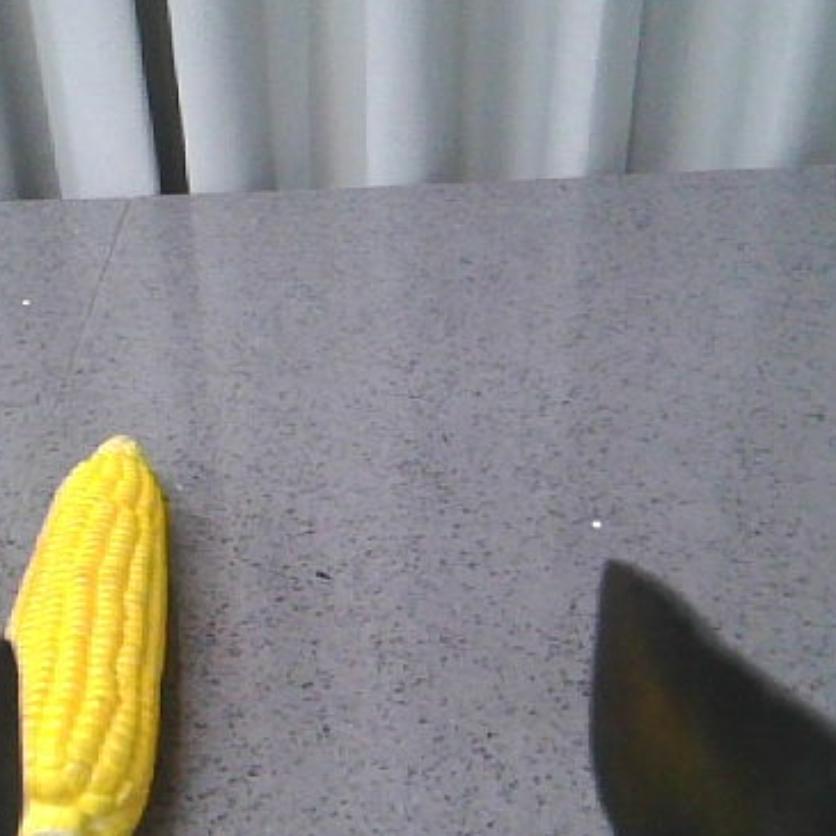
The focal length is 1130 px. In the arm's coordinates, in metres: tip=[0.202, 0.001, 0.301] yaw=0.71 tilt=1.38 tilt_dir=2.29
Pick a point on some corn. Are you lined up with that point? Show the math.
Corn: pixel (85, 631)
Where the gripper would land, going straight down: below the image
Gap right in the image ≈ -0.076 m
Gap up in the image ≈ 0.160 m
Image right, in the arm's axes = (cos(yaw), sin(yaw)) = (cos(0.71), sin(0.71)) = (0.758, 0.652)
Image up, in the arm's axes = (-sin(yaw), cos(yaw)) = (-0.652, 0.758)
Move = gap right × image right + gap up × image up = -0.076 × (0.758, 0.652) + 0.160 × (-0.652, 0.758) = (-0.162, 0.072) m
Goal = tip + move = (0.202, 0.001) + (-0.162, 0.072) = (0.040, 0.073) m
Length of the move = √((-0.162)² + 0.072²) = 0.177 m
Lined up (within 0.02 m)? 0.177 ≥ 0.02, so no
